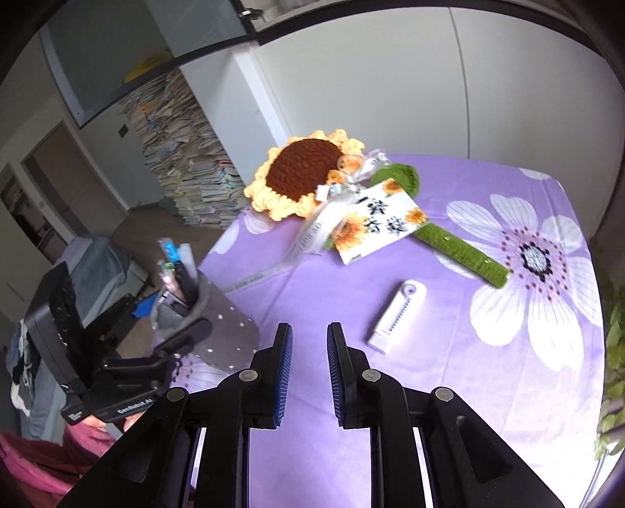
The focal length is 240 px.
The estimated depth of the spot at pixel x=254, y=183 from the camera is 39 cm.
Relative to the camera, the green stem located at x=461, y=254 sits at a depth of 22 cm.
The depth of the crochet sunflower located at x=304, y=176 is 33 cm.
Compared with the small white slider case located at x=396, y=314, the spot at pixel x=208, y=152 is farther from the lens by 71 cm.
Between the printed card located at x=375, y=222 and the spot at pixel x=406, y=292, the greater distance from the camera belongs to the printed card located at x=375, y=222.
For the spot at pixel x=288, y=191 versus the spot at pixel x=432, y=98, the deeper object is the spot at pixel x=432, y=98.
Ranking the spot at pixel x=170, y=310 and the spot at pixel x=258, y=172 by depth, the farther comes out as the spot at pixel x=258, y=172.
